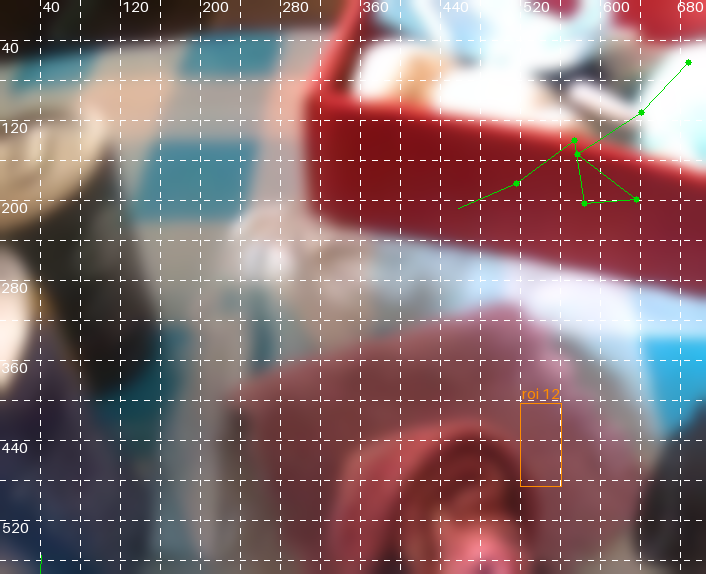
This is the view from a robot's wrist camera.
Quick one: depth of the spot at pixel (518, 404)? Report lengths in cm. 22.6 centimeters
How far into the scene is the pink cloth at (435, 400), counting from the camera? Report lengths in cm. 22.1 centimeters
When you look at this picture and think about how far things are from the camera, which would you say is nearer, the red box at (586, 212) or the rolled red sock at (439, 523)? the rolled red sock
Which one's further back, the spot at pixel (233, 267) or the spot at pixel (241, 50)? the spot at pixel (241, 50)
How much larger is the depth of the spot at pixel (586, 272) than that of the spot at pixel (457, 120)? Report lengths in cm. 4.7 centimeters
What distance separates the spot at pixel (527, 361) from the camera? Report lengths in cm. 23.4 centimeters
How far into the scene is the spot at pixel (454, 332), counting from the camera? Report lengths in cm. 23.7 centimeters
